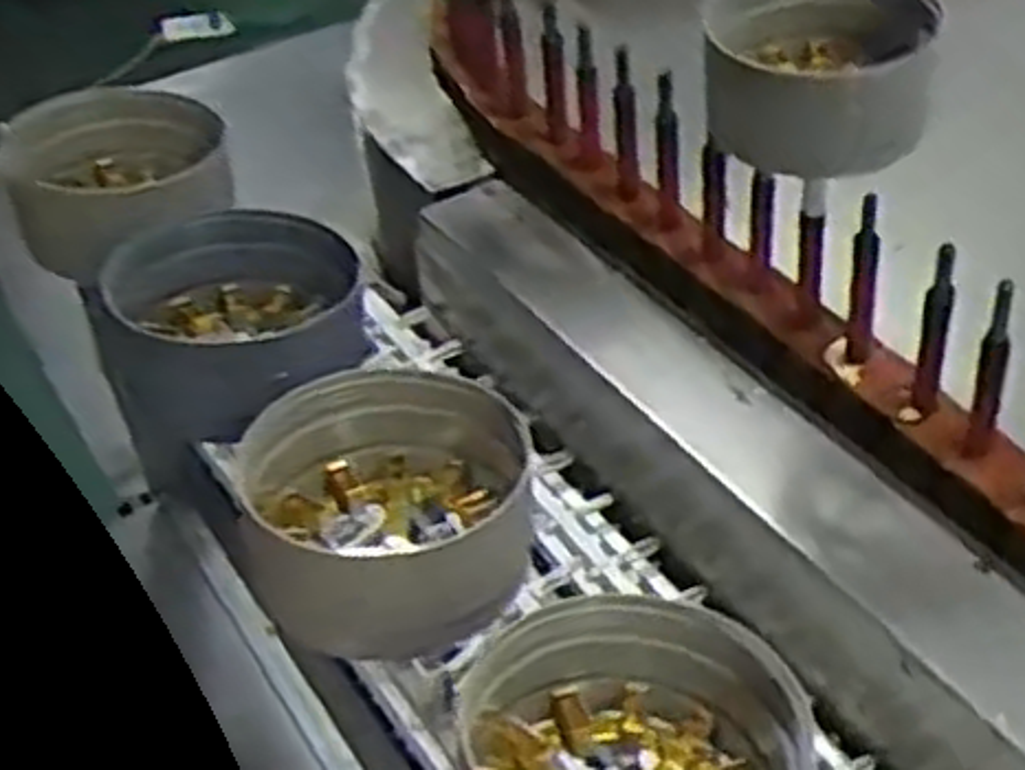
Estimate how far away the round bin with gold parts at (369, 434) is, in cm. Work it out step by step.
Opposite edges: (239, 515), (533, 513)
Actual size ≈ 14.1 cm
Apparent size = sqrt((533 - 239)^2 + (515 - 513)^2) = 294 px
Focal length ≈ 1410 px
Distance from the camera = focal length * actual size / apparent size = 1410 * 14.1 / 294 = 67.6 cm
